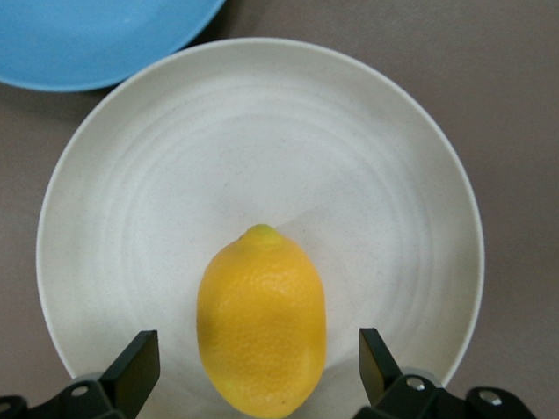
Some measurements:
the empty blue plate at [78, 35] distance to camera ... 18.0 centimeters
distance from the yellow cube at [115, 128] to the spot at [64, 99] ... Not in this picture
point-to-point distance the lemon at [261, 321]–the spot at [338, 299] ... 5.8 centimeters
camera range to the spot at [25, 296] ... 20.1 centimeters
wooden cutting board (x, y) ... Not visible
